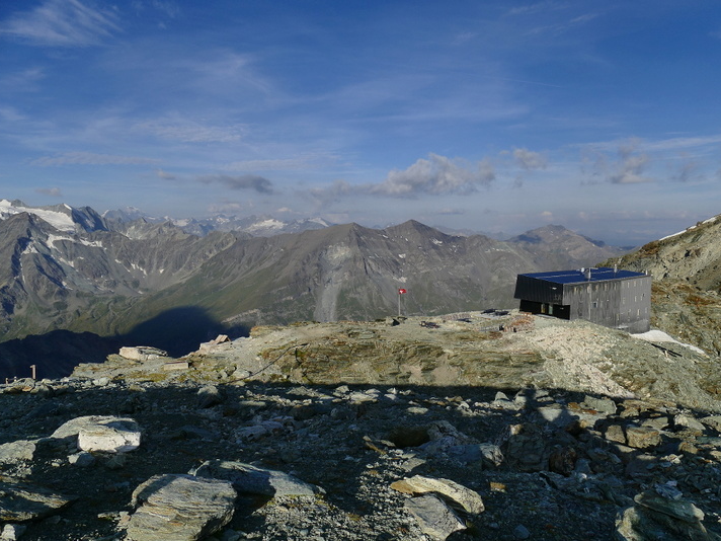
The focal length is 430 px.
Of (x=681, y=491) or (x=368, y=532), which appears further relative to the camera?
(x=681, y=491)

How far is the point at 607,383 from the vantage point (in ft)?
99.3

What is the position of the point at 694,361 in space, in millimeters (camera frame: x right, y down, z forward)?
(27230, 7433, 34214)

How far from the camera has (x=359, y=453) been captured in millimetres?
12969

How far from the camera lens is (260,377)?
3191 cm

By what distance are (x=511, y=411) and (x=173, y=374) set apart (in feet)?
77.6

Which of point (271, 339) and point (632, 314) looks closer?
point (271, 339)

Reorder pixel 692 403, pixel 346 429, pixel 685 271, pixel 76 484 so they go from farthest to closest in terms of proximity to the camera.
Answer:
pixel 685 271, pixel 692 403, pixel 346 429, pixel 76 484

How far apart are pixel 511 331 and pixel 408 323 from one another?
11285 mm

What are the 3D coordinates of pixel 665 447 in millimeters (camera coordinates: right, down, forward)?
(10610, 6154, 14596)

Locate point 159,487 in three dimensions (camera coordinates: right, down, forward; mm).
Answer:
(-3621, 3931, 7875)

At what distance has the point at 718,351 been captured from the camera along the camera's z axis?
46633 mm

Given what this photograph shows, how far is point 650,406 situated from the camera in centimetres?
2180

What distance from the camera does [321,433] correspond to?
51.1ft

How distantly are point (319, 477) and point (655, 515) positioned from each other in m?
7.11

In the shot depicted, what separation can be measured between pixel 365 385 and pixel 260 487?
965 inches

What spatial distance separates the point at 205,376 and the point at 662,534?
28910 mm

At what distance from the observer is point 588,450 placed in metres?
14.3

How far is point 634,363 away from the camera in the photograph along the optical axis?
105 feet

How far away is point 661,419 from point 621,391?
12.7 meters

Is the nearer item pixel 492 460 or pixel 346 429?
pixel 492 460

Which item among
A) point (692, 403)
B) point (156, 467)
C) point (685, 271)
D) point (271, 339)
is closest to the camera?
point (156, 467)

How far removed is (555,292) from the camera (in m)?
44.3
